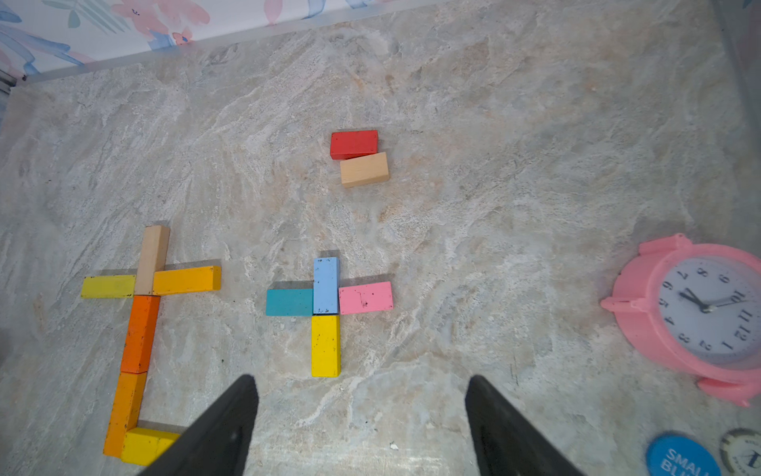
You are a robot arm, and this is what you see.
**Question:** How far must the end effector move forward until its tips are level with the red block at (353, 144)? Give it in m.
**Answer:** 0.293 m

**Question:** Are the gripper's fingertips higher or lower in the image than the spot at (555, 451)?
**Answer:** Higher

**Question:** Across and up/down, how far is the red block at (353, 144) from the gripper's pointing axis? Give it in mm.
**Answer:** Left: 17 mm, then up: 36 mm

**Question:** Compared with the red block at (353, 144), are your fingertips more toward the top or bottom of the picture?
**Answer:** Bottom

